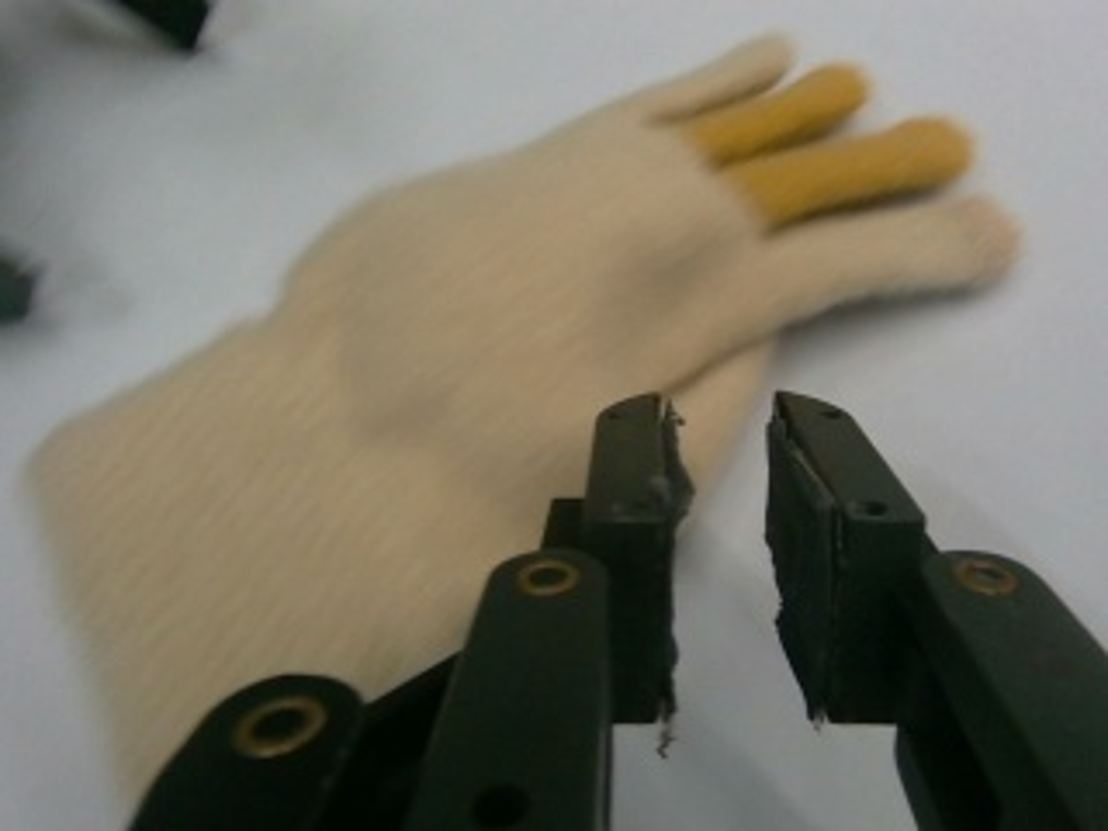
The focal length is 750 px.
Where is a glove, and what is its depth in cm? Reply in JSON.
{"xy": [289, 500], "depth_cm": 12.5}
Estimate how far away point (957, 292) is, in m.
0.161
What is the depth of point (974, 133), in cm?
18.5
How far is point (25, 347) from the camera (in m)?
0.161
